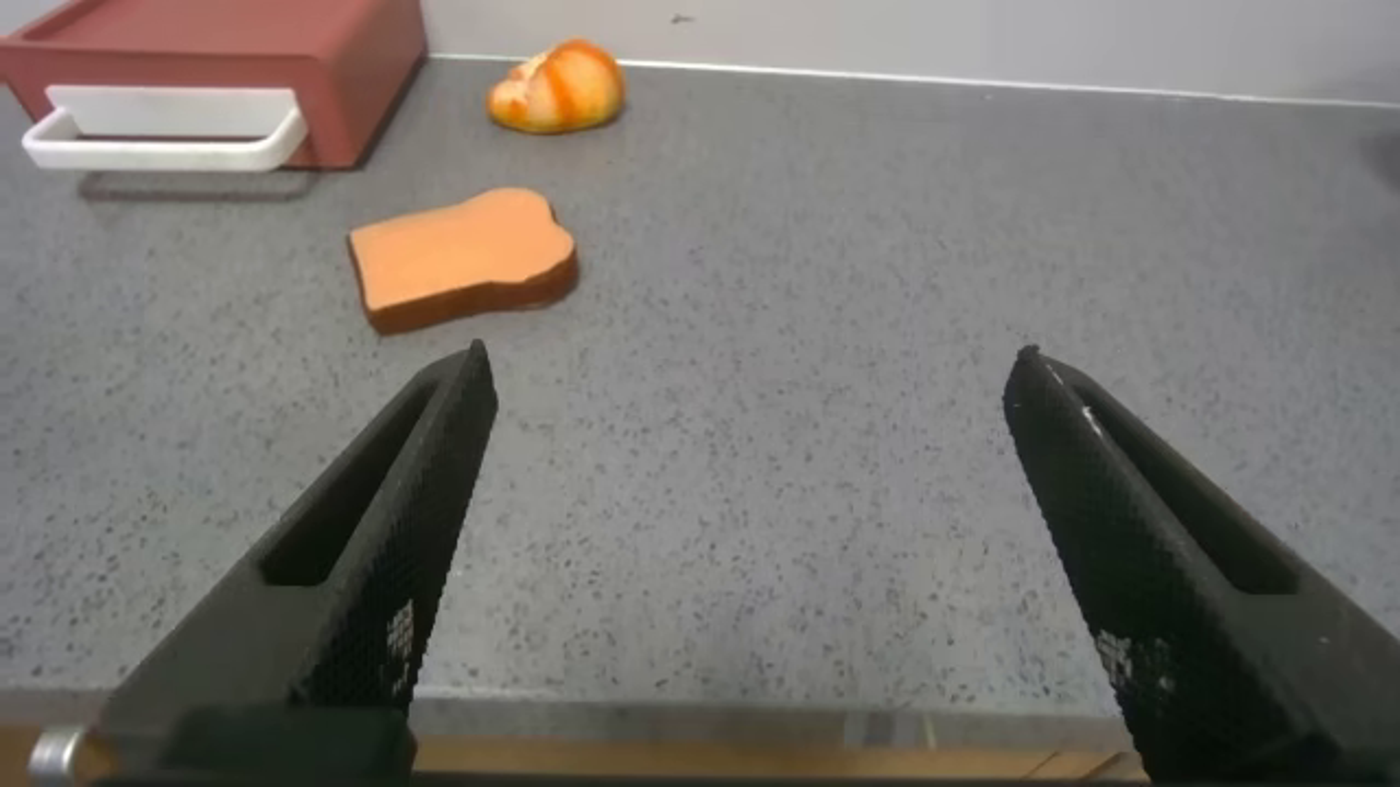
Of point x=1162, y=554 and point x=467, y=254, point x=1162, y=554 is higher.
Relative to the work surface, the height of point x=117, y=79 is 6 cm.
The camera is 26 cm above the work surface.
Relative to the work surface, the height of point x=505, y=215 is 2 cm.
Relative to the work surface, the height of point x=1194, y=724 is 18 cm.
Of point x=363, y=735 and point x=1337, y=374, point x=1337, y=374 is lower.
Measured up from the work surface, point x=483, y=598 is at 0 cm.
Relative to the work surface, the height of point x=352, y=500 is 18 cm.
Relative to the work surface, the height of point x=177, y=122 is 4 cm.
